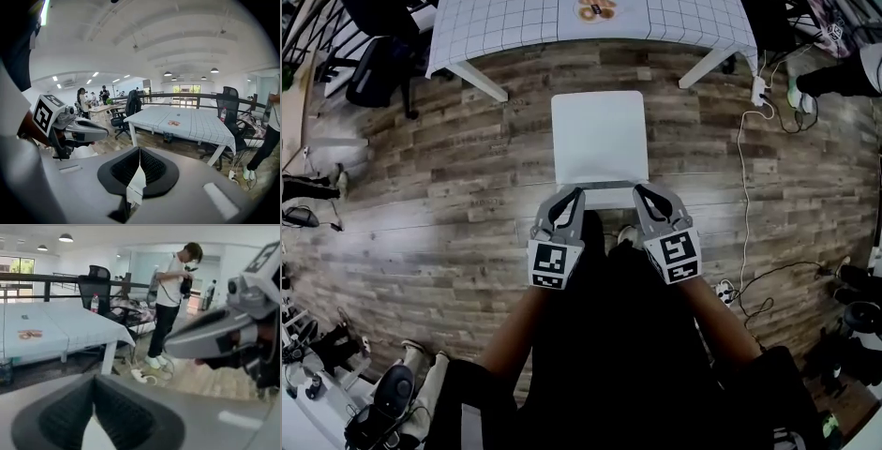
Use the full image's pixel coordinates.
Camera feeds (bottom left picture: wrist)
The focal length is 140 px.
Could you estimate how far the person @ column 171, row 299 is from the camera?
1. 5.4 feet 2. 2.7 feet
1.
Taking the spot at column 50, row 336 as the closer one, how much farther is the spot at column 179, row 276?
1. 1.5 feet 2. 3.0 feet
2.
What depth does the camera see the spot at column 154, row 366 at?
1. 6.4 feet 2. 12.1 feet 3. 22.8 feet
1.
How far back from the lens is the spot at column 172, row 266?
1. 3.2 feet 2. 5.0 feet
2.
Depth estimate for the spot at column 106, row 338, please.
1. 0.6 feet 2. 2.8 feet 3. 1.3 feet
2.
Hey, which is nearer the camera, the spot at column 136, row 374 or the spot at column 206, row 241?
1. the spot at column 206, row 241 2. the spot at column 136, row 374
2.
